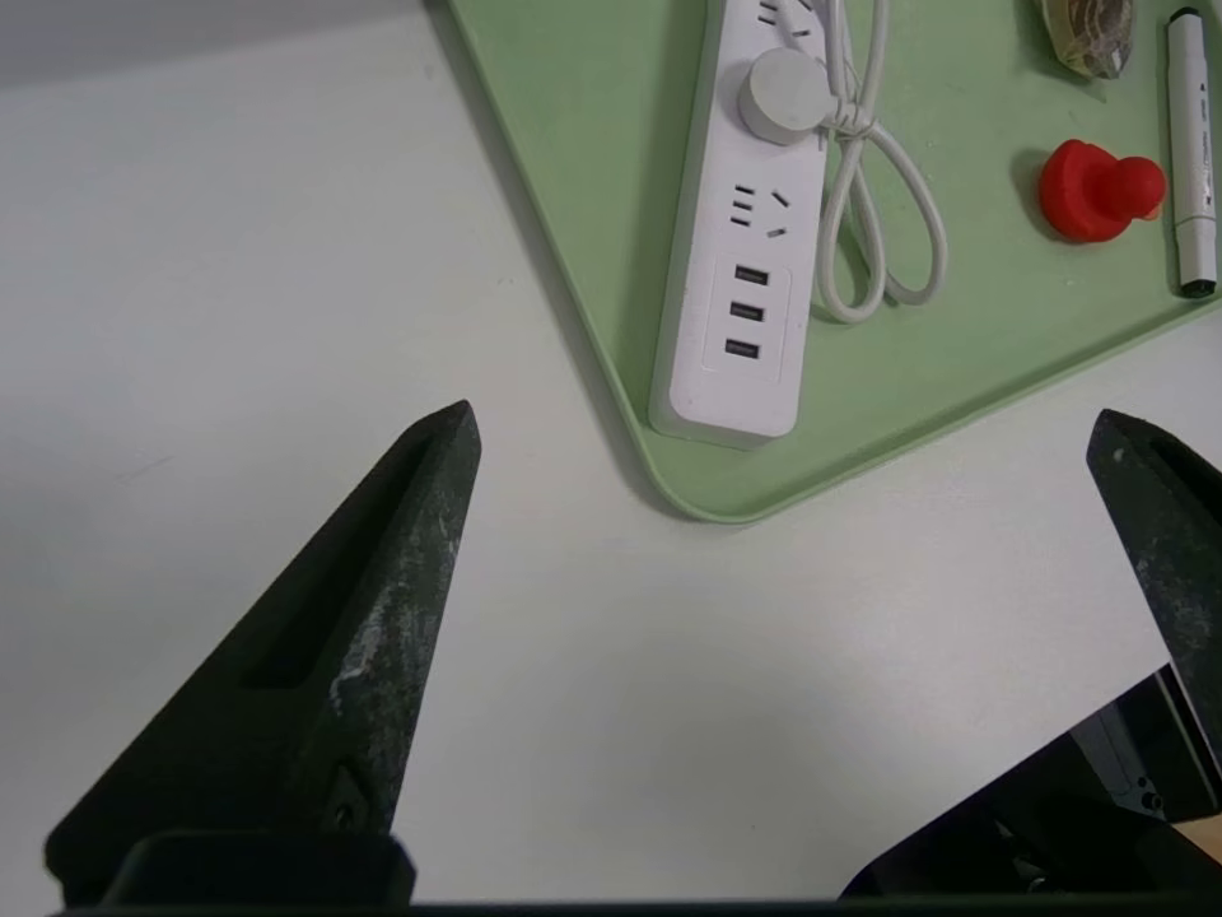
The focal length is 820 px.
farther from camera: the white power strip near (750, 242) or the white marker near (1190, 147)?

the white marker

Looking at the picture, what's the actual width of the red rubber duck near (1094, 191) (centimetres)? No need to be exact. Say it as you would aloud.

five centimetres

